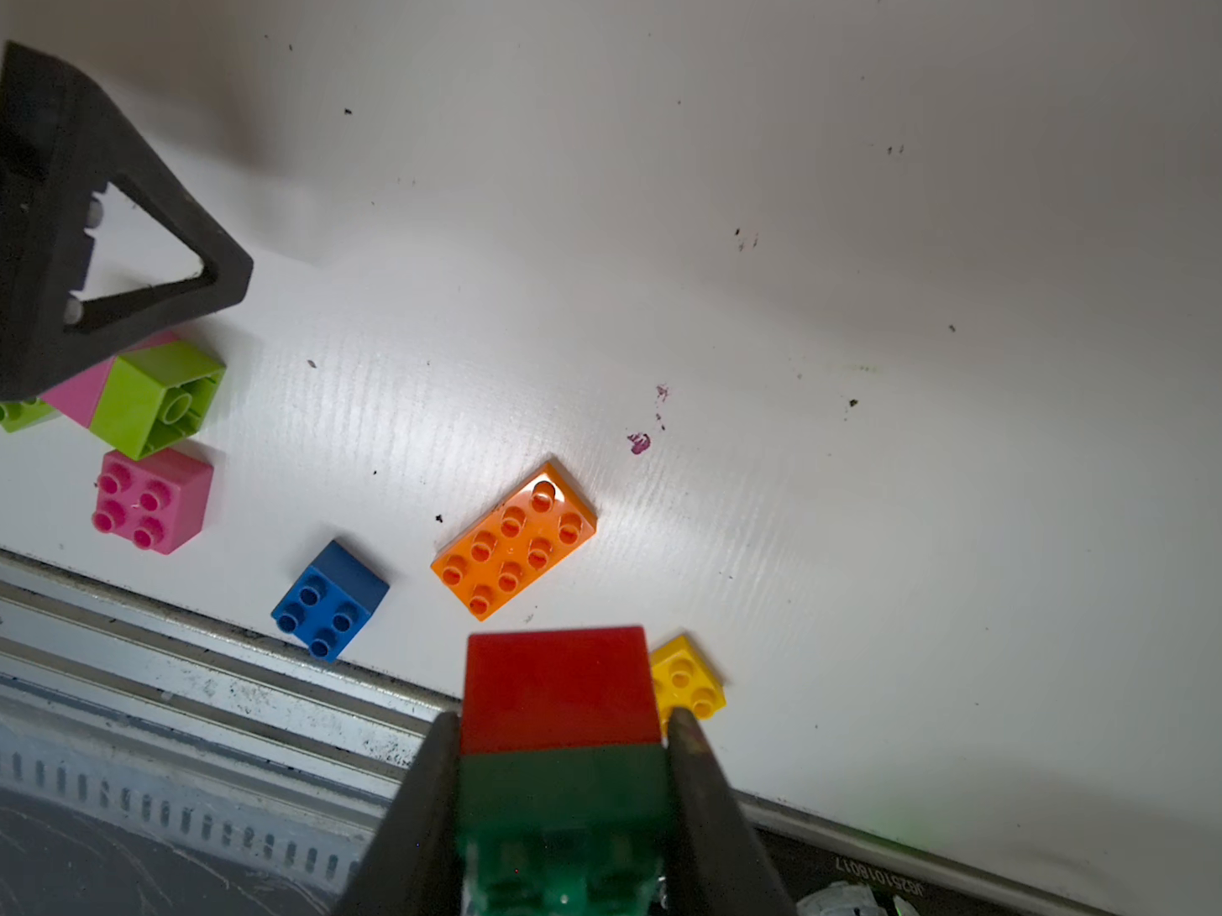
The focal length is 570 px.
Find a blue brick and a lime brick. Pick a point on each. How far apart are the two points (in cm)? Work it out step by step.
Blue brick: at (325, 608), depth ≈ 23.0 cm
Lime brick: at (163, 380), depth ≈ 19.8 cm
Difference across the image ≈ 9.5 cm
Depth difference = 23.0 − 19.8 = 3.2 cm
Straight-line distance = √(difference across the image² + depth difference²) = √(9.5² + 3.2²) = 10.0 cm
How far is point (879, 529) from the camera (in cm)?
22.8
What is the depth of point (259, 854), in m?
0.29
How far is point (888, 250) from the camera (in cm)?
20.0
